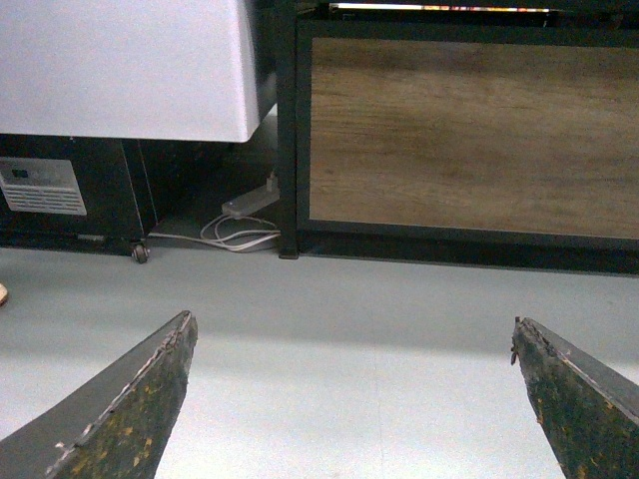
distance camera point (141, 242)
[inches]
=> Approximately 40.5 inches.
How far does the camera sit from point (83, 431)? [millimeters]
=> Approximately 61 millimeters.
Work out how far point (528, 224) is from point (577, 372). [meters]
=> Approximately 0.981 meters.
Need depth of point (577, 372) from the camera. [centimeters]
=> Approximately 7.8 centimeters.
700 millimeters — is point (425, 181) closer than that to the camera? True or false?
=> False.
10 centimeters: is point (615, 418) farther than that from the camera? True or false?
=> False.
